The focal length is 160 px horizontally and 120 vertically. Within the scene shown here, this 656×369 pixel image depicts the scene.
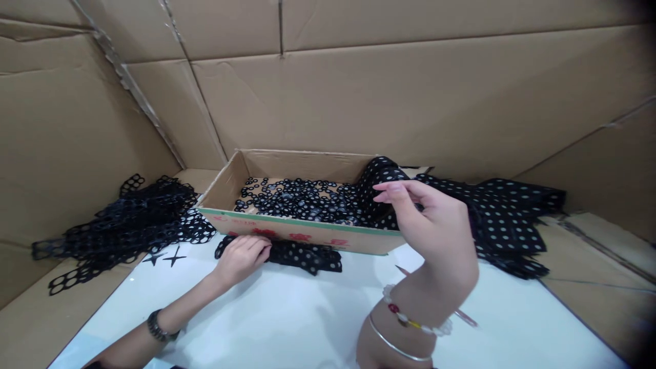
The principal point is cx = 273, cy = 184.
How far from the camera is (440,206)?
0.499ft

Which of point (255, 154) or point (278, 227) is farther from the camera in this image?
point (255, 154)

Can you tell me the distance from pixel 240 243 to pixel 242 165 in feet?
1.08

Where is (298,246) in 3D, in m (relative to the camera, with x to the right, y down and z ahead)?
(0.056, 0.182, 0.358)

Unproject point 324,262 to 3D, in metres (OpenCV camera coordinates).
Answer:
(0.111, 0.226, 0.349)

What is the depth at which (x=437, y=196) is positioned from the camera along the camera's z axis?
0.16 meters

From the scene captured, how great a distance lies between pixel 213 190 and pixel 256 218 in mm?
149

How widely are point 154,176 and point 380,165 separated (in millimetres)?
711

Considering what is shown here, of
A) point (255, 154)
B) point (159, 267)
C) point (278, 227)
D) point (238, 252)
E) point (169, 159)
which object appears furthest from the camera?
point (169, 159)

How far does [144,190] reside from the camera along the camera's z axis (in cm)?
52.9

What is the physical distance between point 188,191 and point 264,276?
1.396 ft

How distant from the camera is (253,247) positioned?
0.29m

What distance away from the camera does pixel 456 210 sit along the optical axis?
0.483 feet

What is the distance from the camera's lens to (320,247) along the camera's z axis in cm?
36.7

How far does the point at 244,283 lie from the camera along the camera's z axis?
33.7cm

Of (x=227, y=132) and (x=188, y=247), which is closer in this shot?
(x=188, y=247)

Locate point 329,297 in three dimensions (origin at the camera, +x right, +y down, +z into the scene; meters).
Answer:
(0.108, 0.289, 0.311)

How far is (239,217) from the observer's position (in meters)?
0.31

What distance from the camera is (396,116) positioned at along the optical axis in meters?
0.41

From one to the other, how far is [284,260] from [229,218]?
0.574ft

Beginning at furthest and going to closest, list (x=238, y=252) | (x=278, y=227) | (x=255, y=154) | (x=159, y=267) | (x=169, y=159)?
(x=169, y=159), (x=255, y=154), (x=159, y=267), (x=278, y=227), (x=238, y=252)

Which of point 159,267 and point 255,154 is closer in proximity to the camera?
point 159,267

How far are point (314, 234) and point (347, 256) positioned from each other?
13.4cm
